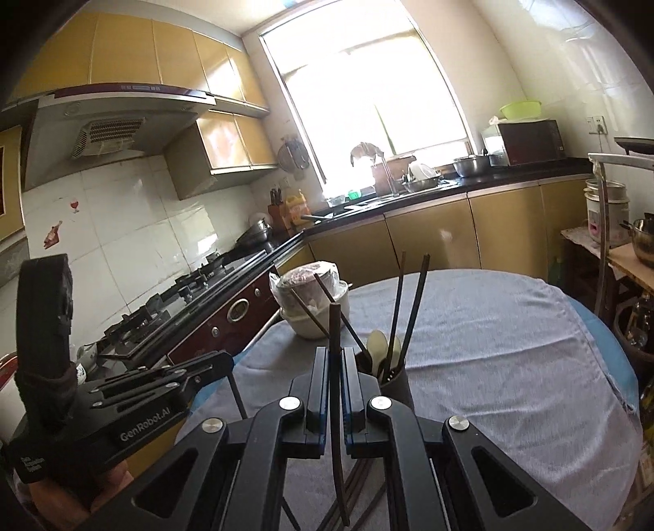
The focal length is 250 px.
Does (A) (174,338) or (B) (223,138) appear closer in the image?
(A) (174,338)

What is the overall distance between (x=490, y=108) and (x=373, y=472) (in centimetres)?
198.6

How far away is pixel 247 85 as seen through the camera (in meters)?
1.286

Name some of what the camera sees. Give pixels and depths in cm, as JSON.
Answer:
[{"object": "brown chopstick", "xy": [336, 327], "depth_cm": 11.4}, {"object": "dark cup", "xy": [399, 382], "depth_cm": 27.3}, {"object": "round table", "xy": [499, 347], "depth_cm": 35.0}]

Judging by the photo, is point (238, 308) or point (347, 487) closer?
point (347, 487)

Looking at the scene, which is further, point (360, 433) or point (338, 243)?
point (338, 243)

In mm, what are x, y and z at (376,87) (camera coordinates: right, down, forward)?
(323, -1424, 1339)

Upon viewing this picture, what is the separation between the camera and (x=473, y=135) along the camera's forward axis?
1.265 metres

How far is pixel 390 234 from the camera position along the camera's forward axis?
1187mm

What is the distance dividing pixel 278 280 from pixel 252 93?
1.600 m

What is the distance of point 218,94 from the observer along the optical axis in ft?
3.304

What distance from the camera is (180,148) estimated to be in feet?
3.450

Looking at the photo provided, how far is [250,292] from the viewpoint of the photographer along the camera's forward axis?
84.5 cm

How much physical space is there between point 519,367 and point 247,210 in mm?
1888

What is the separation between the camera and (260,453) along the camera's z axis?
0.056 m

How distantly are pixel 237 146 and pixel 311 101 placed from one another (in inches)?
28.13

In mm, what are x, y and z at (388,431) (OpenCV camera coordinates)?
(18, 45, 69)

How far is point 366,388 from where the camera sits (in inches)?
3.55
